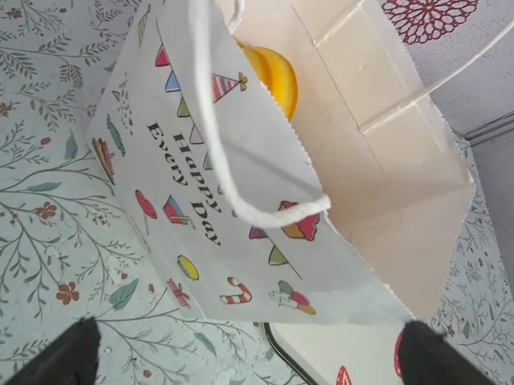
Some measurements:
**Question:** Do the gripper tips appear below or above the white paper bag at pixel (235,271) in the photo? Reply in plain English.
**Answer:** The gripper tips appear below the white paper bag at pixel (235,271) in the photo.

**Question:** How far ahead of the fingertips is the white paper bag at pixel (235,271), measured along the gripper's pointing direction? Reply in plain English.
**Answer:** Along where the gripper points, the separation between its tips and the white paper bag is 3.8 inches.

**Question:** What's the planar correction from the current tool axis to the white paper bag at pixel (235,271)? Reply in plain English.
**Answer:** Aligning the claw with the white paper bag at pixel (235,271) in the gripper's own frame takes 0.3 inches left and 2.8 inches down.

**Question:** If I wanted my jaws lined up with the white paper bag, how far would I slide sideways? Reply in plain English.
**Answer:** Relative to the jaws, the side-to-side position of the white paper bag is 0.3 inches left.

